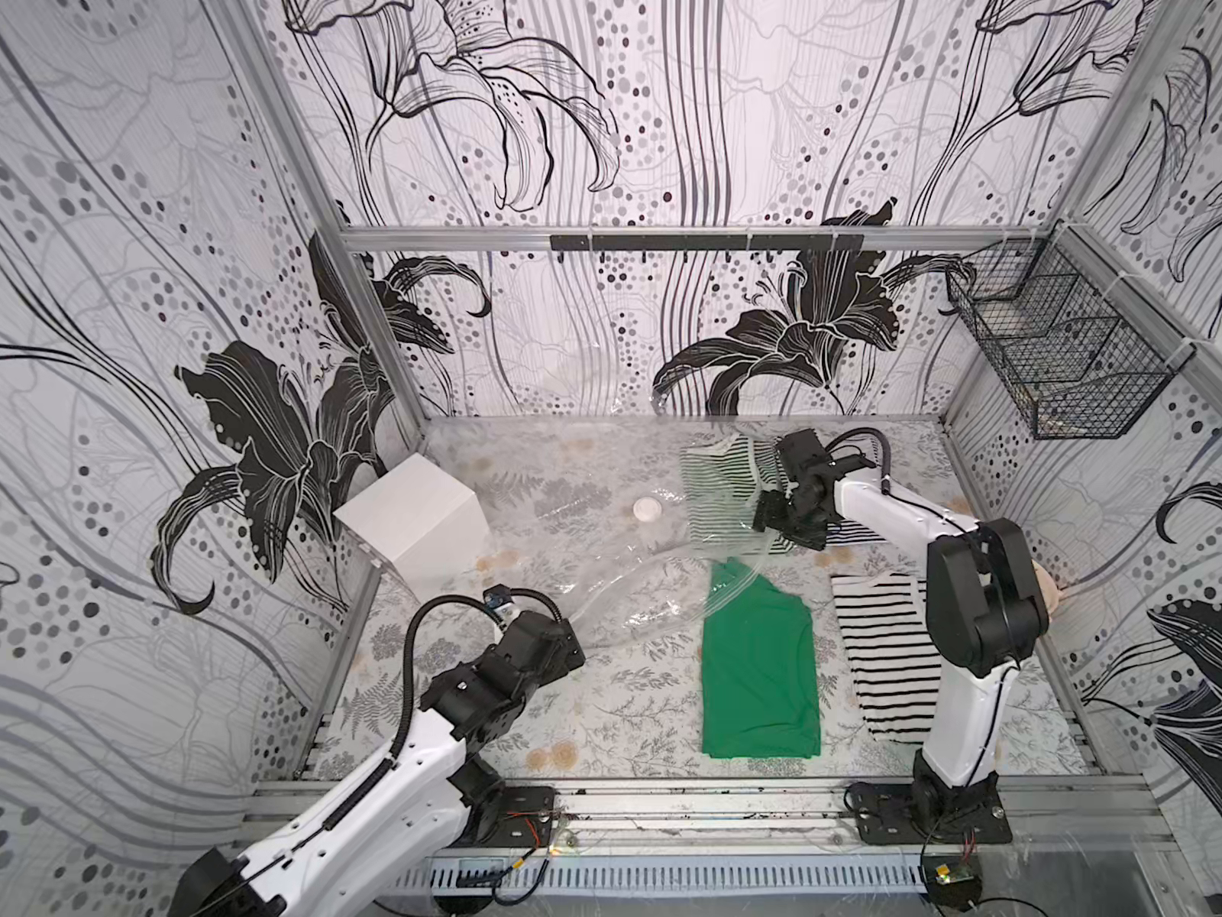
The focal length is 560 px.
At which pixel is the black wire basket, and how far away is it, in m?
(1071, 332), 0.918 m
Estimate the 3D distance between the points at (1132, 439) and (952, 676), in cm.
50.8
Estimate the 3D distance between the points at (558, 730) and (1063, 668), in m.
0.832
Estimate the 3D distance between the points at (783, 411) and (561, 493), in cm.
53.2
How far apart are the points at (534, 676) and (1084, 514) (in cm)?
88.0
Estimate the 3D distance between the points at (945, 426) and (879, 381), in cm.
19.1
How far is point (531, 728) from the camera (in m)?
0.831
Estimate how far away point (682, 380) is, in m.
1.199
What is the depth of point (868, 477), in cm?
68.8
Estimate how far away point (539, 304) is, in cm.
106.2
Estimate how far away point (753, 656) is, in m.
0.890
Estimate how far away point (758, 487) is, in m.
1.088
